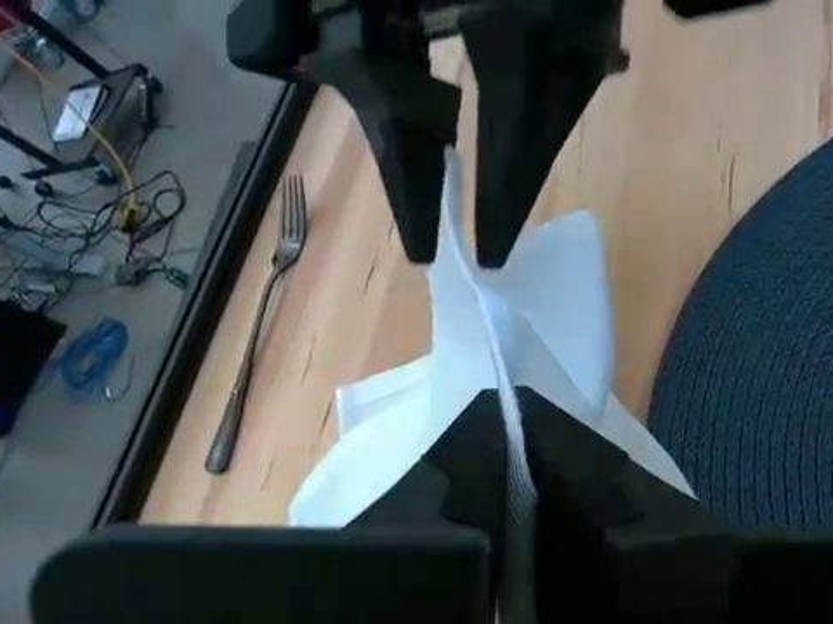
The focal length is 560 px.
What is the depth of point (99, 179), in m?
2.407
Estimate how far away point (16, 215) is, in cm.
258.5
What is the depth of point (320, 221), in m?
0.397
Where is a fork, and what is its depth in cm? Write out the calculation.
Position in the image: (292, 219)
Endpoints: (222, 472), (303, 182)
Apparent size = √((303 - 222)² + (472 - 182)²) = 301 px
Physical size ≈ 20.8 cm
Depth = focal length · physical size / apparent size = 560 · 20.8 / 301 = 38.7 cm
